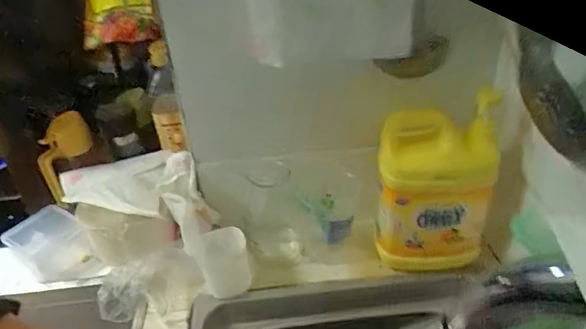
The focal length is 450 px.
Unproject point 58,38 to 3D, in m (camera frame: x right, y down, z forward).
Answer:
(-0.438, -0.235, 0.838)

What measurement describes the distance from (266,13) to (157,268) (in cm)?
41.3

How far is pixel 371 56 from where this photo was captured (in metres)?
0.527

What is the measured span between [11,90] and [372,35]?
0.633 m

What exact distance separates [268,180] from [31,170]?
46.2 centimetres

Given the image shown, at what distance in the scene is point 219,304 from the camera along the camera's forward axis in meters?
0.619

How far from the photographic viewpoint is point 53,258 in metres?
0.710

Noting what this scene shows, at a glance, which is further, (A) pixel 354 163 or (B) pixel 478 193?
(A) pixel 354 163

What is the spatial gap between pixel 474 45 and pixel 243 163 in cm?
35.0

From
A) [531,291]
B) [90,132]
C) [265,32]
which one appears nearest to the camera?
[531,291]

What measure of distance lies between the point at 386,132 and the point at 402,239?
0.149 metres

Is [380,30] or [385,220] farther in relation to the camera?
[385,220]

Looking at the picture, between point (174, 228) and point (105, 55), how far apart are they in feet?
1.171

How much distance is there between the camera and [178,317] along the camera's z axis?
1.995 ft

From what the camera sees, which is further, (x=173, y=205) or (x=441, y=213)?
(x=173, y=205)

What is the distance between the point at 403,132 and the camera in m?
0.583

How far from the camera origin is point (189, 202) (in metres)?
0.654

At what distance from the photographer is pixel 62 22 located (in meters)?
0.807

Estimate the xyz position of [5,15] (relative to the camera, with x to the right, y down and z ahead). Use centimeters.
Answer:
(-55.5, -28.8, 86.8)

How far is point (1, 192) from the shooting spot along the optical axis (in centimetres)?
84.3

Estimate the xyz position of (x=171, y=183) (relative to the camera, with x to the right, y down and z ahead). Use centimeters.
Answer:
(-17.6, 2.7, 65.2)

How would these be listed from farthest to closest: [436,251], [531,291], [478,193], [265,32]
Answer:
1. [436,251]
2. [478,193]
3. [265,32]
4. [531,291]

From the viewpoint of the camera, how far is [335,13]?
397mm
